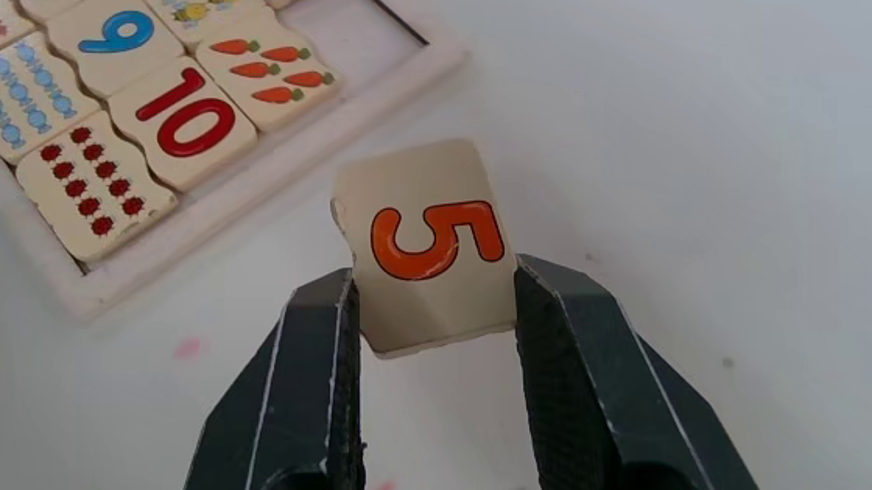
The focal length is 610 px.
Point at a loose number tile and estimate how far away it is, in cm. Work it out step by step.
Pixel: (428, 243)
Opposite edges: (402, 150), (451, 343)
Size in the image = sqrt((451 - 402)^2 + (343 - 150)^2) = 199 px
Physical size: about 3.5 cm
Depth = focal length * physical size / size in the image = 610 * 3.5 / 199 = 10.7 cm
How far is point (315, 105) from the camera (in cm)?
16.6
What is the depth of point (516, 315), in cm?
9.6
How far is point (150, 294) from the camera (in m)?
0.145
